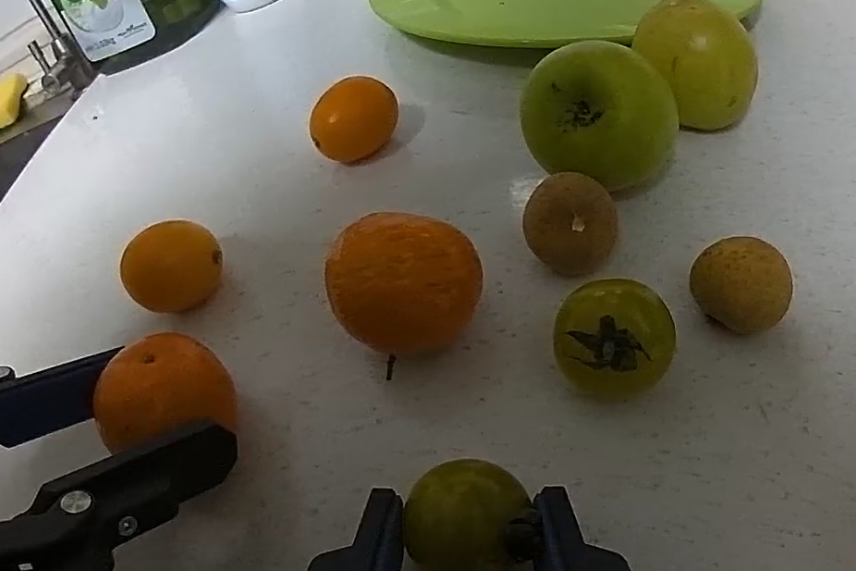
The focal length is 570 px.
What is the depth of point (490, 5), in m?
0.267
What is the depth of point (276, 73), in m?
0.278
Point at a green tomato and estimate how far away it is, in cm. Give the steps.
Location: (615, 329)
Edges: (553, 338), (675, 338)
Apparent size = 675 - 553 = 122 px
Physical size ≈ 2.9 cm
Depth = focal length * physical size / apparent size = 570 * 2.9 / 122 = 13.5 cm
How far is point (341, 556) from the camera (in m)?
0.094
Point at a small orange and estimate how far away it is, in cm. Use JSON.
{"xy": [353, 117], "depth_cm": 19.6}
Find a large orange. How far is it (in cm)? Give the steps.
Location: (404, 279)
Edges: (326, 285), (482, 285)
Apparent size = 482 - 326 = 156 px
Physical size ≈ 4.0 cm
Depth = focal length * physical size / apparent size = 570 * 4.0 / 156 = 14.6 cm
